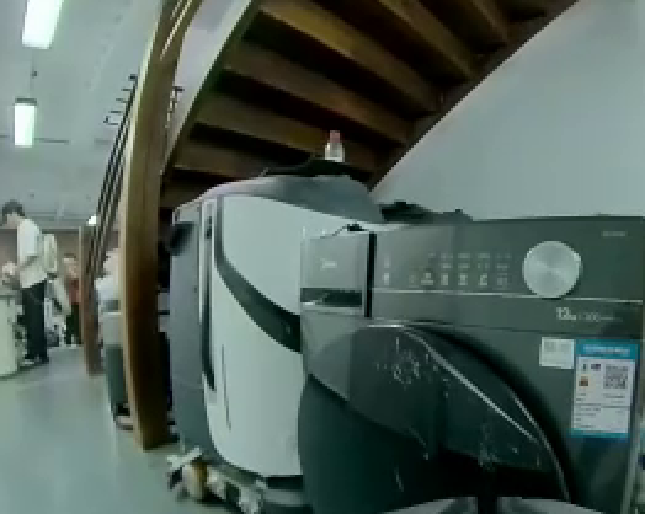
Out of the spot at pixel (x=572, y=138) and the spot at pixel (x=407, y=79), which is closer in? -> spot at pixel (x=572, y=138)
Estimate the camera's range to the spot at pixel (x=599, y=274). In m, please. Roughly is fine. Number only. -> 0.3
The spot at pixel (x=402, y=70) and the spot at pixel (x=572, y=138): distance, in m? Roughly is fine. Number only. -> 1.0
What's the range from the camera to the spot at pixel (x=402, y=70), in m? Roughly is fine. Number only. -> 2.0
